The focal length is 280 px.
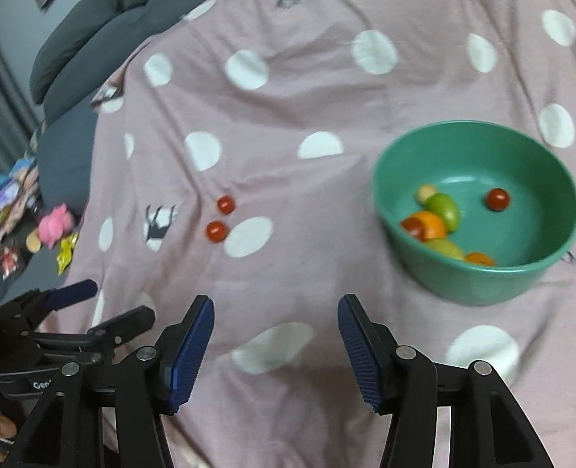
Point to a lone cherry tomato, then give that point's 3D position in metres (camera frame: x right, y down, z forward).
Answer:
(497, 199), at (0.231, -0.037, 0.236)

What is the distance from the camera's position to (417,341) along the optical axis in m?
0.192

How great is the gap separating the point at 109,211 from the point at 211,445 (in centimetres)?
49.6

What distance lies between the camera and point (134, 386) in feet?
0.183

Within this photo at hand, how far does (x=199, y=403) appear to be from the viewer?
197 mm

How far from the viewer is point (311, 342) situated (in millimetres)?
198

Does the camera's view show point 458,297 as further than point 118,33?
No

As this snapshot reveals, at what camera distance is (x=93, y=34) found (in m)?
0.537

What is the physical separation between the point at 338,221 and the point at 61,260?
66.4 centimetres

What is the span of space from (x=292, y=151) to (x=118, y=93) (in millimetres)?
446

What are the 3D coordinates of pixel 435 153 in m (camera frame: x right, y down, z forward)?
(0.172, -0.092, 0.276)

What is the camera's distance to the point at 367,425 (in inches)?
5.68

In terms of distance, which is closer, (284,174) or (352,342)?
(352,342)

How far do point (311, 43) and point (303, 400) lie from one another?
0.440 metres

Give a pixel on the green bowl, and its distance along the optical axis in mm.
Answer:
[476, 213], 255 mm

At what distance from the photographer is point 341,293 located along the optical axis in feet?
0.804

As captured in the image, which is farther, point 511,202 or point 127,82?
point 127,82

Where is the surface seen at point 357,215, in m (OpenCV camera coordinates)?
(0.075, -0.020, 0.288)

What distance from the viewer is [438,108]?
1.170 ft
